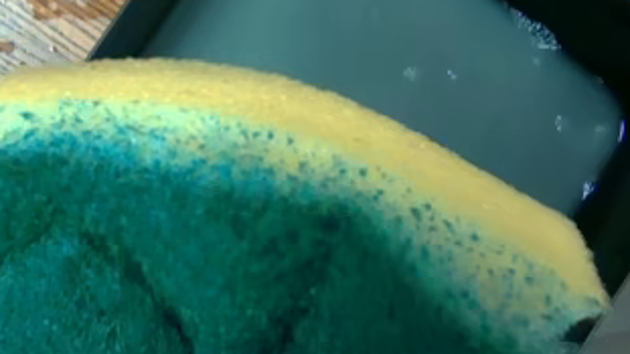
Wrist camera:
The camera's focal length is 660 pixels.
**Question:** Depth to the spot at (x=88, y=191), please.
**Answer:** About 6.1 cm.

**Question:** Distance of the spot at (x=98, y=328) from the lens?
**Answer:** About 6.7 cm.

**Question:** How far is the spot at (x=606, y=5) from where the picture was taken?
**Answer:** About 24.5 cm.

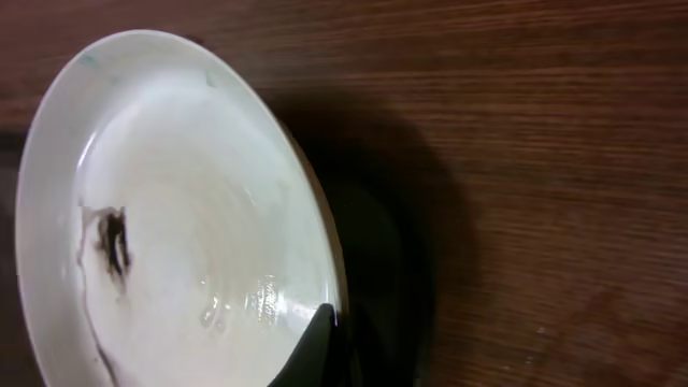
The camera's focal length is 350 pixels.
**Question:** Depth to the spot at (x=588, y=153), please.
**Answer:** About 11.2 cm.

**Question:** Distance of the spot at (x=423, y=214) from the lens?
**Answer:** About 12.9 cm.

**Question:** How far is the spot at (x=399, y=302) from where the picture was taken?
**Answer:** About 12.8 cm.

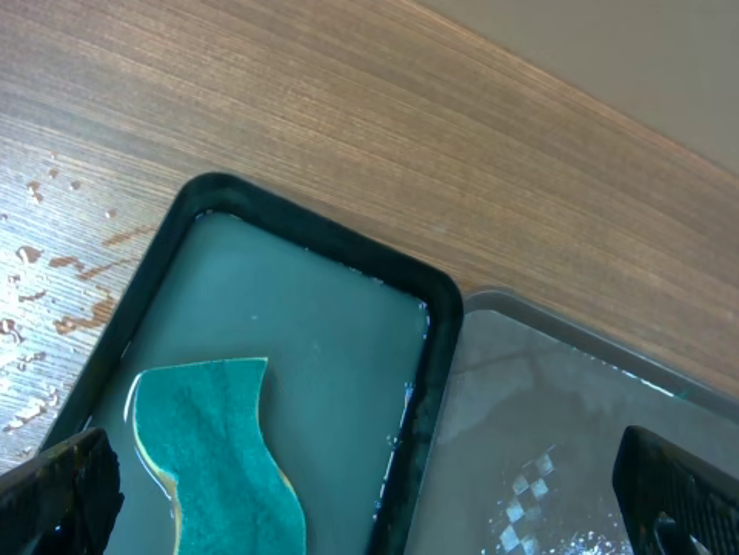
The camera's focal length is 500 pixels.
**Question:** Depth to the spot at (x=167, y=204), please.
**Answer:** About 32.1 cm.

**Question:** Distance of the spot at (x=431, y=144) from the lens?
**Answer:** About 40.7 cm.

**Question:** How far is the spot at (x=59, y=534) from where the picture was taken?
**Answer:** About 8.1 cm.

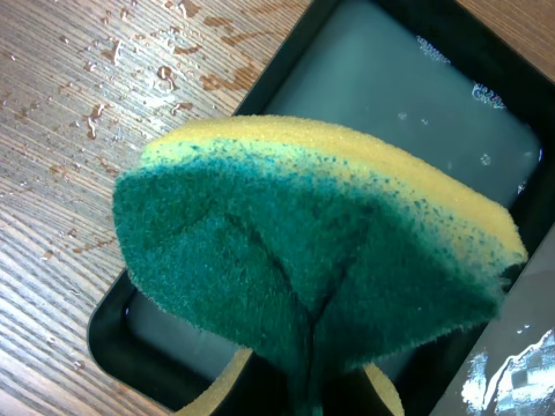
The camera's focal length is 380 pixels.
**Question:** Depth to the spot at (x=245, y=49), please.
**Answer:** About 23.9 cm.

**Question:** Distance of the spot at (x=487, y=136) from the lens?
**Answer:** About 24.3 cm.

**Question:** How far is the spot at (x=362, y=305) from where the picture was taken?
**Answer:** About 6.6 cm.

